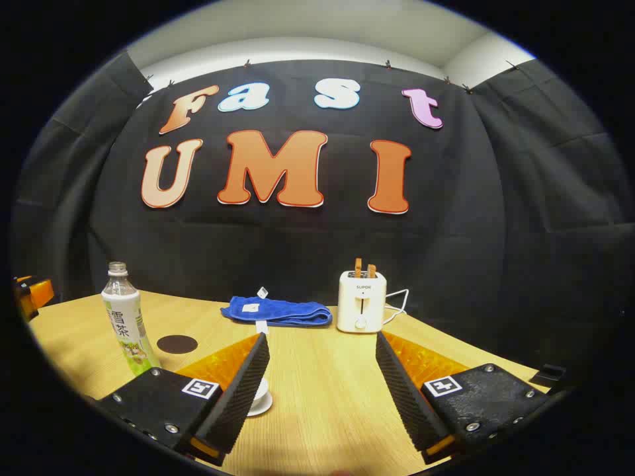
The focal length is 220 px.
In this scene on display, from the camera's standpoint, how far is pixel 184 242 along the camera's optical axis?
69.3 centimetres

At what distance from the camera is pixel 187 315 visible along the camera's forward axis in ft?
1.726

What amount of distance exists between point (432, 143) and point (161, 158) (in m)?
1.203

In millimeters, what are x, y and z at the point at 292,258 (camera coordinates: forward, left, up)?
(733, 86, -80)

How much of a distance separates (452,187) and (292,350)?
36.03 inches

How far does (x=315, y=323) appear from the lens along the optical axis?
54.1cm

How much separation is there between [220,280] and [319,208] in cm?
46.9

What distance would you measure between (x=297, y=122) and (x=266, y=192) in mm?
352

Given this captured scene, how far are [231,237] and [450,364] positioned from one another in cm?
74.2

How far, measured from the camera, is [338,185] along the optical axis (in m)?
0.735

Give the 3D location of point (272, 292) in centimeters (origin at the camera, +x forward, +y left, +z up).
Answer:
(73.1, 16.3, -22.3)

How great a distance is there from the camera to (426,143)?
2.490 ft

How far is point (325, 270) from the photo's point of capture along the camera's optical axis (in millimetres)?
746

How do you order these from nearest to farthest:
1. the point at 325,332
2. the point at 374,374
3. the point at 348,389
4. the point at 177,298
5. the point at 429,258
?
1. the point at 348,389
2. the point at 374,374
3. the point at 325,332
4. the point at 177,298
5. the point at 429,258

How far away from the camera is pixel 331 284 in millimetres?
749

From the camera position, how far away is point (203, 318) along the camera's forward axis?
0.531m

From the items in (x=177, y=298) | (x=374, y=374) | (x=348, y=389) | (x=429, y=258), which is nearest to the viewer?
(x=348, y=389)

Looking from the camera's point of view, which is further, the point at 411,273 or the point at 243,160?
the point at 411,273

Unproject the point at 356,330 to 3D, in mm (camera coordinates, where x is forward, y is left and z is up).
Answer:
(498, -103, -273)

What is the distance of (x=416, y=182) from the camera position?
76.0cm

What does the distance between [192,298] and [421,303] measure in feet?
3.076

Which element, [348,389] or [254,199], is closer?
[348,389]
